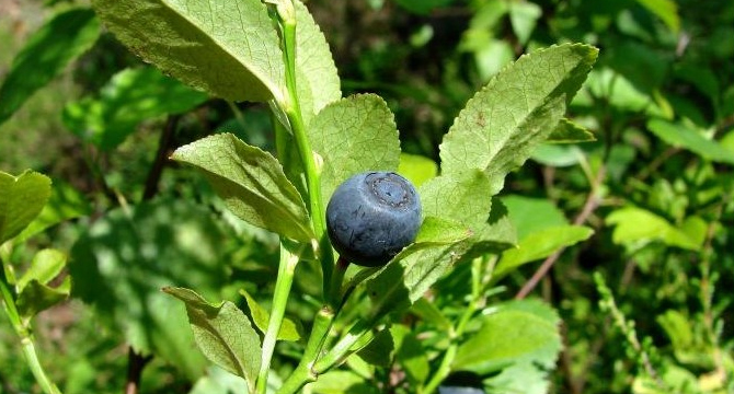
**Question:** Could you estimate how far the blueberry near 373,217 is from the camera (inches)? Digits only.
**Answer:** 3.6

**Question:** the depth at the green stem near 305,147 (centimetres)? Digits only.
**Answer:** 9.5

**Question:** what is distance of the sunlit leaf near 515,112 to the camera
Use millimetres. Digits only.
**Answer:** 101

